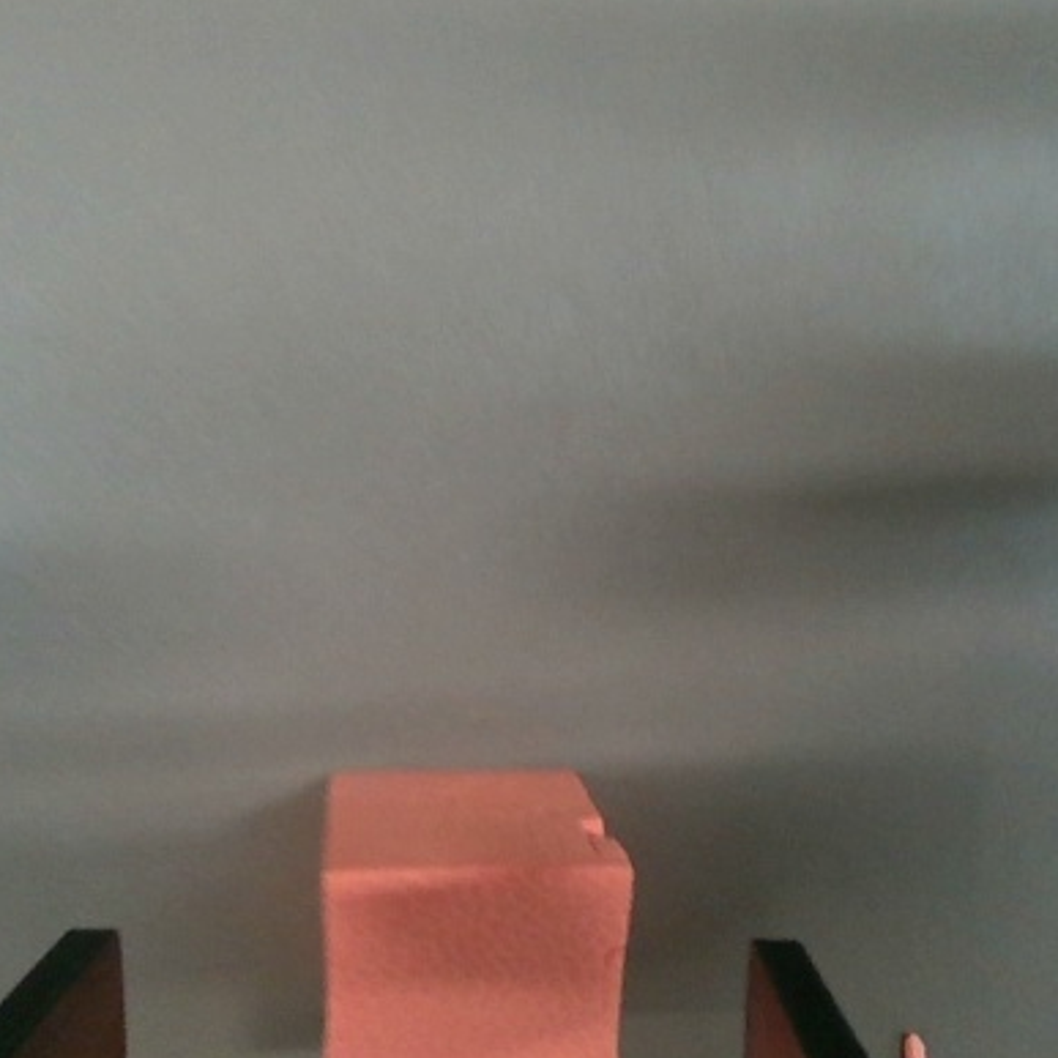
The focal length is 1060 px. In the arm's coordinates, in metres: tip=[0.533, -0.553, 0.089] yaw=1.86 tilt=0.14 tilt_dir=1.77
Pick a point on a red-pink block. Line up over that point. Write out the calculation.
Red-pink block: pixel (479, 889)
Where the gripper would land: (425, 925)
Gap right in the image ≈ 0.010 m
Gap up in the image ≈ 0.006 m
Image right, in the arm's axes = (cos(yaw), sin(yaw)) = (cos(1.86), sin(1.86)) = (-0.285, 0.958)
Image up, in the arm's axes = (-sin(yaw), cos(yaw)) = (-0.958, -0.285)
Move = gap right × image right + gap up × image up = 0.010 × (-0.285, 0.958) + 0.006 × (-0.958, -0.285) = (-0.009, 0.008) m
New position = tip + move = (0.533, -0.553) + (-0.009, 0.008) = (0.524, -0.545) m
Distance to move = √((-0.009)² + 0.008²) = 0.012 m
Lined up to begin with (within 0.02 m)? 0.012 < 0.02, so yes
